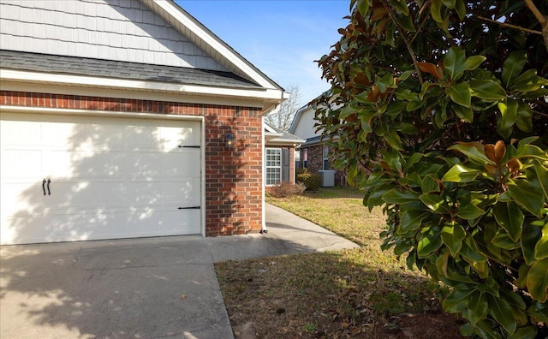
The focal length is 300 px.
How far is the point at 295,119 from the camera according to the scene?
24531 mm

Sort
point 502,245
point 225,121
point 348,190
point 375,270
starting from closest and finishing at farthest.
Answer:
1. point 502,245
2. point 375,270
3. point 225,121
4. point 348,190

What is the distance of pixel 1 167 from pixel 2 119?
0.83 m

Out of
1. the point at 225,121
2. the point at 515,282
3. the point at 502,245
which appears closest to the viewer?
the point at 502,245

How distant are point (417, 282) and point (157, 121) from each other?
5124mm

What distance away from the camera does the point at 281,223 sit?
24.9 ft

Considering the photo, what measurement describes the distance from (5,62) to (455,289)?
6720mm

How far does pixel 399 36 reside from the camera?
1.92 meters

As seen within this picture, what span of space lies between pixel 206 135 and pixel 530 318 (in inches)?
206

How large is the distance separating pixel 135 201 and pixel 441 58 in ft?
17.8

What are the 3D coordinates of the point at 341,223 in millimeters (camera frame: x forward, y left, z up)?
(7500, -1679, -1358)

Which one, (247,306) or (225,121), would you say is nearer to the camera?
(247,306)

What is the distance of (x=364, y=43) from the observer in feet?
6.82

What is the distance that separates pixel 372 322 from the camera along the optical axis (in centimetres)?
288

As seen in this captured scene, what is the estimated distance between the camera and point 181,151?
19.5ft

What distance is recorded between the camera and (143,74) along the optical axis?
5.52 m

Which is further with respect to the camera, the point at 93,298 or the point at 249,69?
the point at 249,69

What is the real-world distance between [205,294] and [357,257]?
249cm

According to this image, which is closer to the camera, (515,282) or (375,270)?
(515,282)

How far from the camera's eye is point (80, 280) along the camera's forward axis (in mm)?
3883

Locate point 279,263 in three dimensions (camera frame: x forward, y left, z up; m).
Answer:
(4.60, -0.09, -1.44)

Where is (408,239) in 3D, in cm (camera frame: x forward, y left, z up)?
(178, -80, -41)

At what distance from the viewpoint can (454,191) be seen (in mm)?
1340
